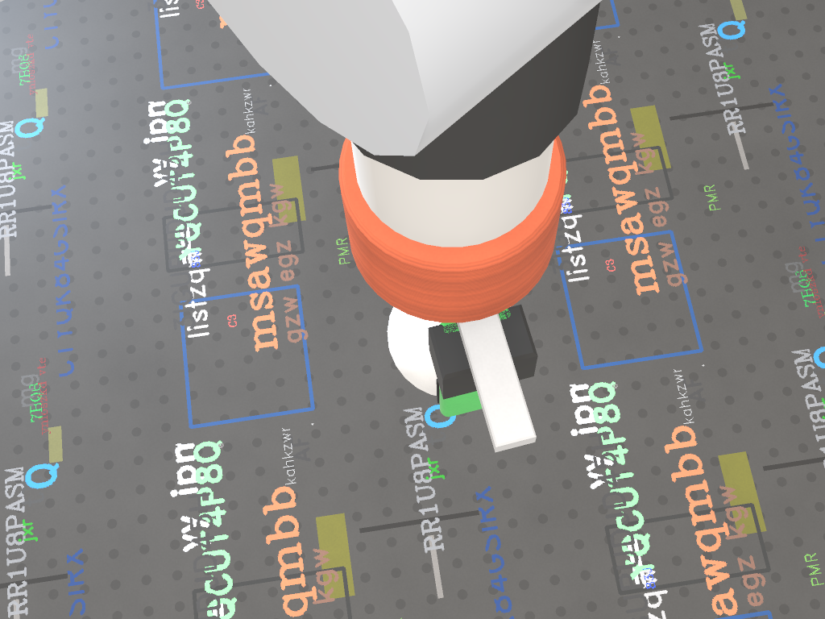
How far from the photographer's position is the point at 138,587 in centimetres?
49.3

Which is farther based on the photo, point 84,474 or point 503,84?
point 84,474

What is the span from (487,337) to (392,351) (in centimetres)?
8.4

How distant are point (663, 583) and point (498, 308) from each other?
21.9cm

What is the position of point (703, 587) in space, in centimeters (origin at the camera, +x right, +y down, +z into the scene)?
(12.0, 11.4, 48.9)

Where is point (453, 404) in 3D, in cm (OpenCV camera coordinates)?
(1.3, 3.1, 38.4)

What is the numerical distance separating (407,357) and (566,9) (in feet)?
0.723

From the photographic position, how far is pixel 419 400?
521 mm

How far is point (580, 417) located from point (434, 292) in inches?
8.97

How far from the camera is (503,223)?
284mm

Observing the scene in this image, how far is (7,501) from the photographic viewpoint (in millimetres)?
507

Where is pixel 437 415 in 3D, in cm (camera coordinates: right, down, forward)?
(1.1, 4.6, 51.8)

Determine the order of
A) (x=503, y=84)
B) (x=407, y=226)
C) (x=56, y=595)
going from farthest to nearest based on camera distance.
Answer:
(x=56, y=595) → (x=407, y=226) → (x=503, y=84)

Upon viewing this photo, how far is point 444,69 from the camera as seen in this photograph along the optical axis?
17.0 centimetres

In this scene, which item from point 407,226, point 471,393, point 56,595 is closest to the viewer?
point 407,226

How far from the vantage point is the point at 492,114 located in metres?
0.226

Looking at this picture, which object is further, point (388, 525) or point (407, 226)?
point (388, 525)

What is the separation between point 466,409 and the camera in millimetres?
392

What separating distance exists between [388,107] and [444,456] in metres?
0.340

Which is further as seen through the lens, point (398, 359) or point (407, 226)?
point (398, 359)

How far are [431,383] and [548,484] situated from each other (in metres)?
0.132

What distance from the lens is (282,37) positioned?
7.95 inches

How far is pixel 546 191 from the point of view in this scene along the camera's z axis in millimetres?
298
